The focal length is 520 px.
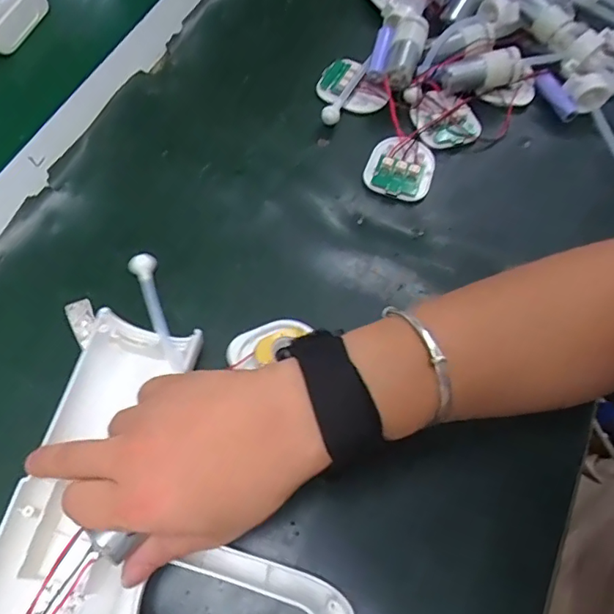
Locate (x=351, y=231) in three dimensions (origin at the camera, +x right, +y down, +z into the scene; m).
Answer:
(0.033, -0.056, 0.385)

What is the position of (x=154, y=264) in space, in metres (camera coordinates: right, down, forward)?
(-0.103, -0.028, 0.353)

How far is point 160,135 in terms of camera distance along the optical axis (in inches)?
15.89

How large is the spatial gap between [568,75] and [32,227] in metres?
0.43

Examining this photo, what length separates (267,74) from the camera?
43.3 centimetres

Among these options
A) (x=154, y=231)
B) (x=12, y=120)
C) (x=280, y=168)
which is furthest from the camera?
(x=12, y=120)

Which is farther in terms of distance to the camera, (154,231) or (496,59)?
(496,59)

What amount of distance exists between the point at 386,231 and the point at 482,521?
0.20 m

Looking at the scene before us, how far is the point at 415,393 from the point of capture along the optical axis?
0.23 metres

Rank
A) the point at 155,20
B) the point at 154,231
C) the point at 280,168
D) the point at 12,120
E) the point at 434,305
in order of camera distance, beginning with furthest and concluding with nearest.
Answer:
the point at 12,120
the point at 155,20
the point at 280,168
the point at 154,231
the point at 434,305

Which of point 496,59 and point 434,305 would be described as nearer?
point 434,305

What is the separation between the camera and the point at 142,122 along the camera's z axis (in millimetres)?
406

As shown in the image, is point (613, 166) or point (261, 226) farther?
point (613, 166)

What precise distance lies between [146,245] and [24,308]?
8.7 cm

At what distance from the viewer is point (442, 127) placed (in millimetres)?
419

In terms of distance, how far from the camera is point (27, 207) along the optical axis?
368 millimetres

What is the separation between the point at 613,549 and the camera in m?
0.33

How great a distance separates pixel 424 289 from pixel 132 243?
204 mm

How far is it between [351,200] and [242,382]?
0.665 ft

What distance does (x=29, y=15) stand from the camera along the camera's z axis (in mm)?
451

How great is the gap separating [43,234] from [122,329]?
4.03 inches

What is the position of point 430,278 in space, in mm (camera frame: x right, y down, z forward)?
(87, -20, 371)

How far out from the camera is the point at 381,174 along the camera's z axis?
1.303ft
